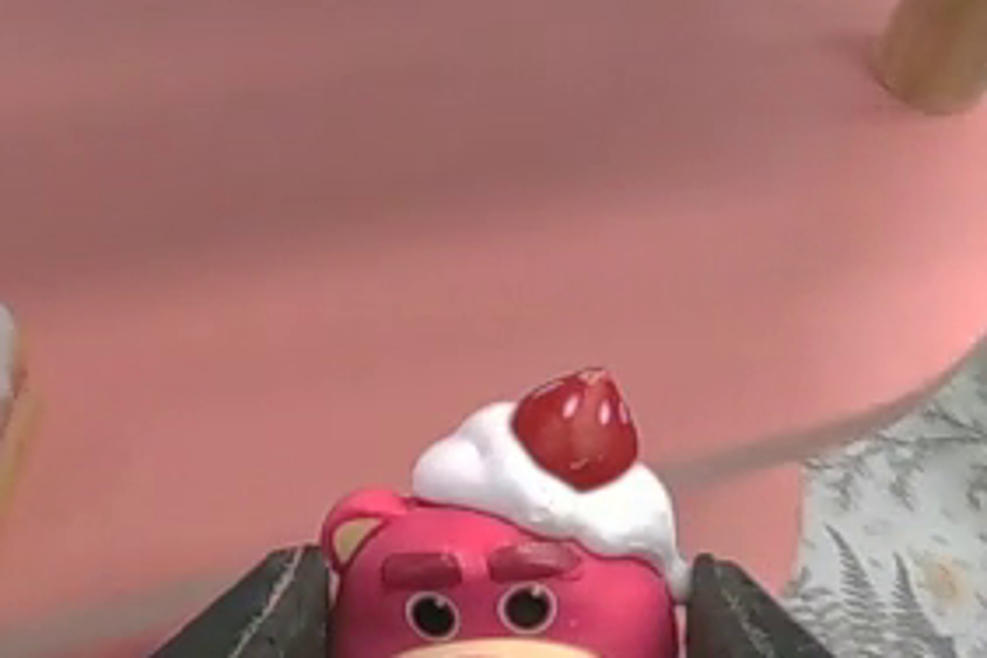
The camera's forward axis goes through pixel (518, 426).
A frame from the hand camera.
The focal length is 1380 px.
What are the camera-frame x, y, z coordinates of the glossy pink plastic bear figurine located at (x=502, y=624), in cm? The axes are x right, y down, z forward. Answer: (-0.2, 1.9, 13.4)
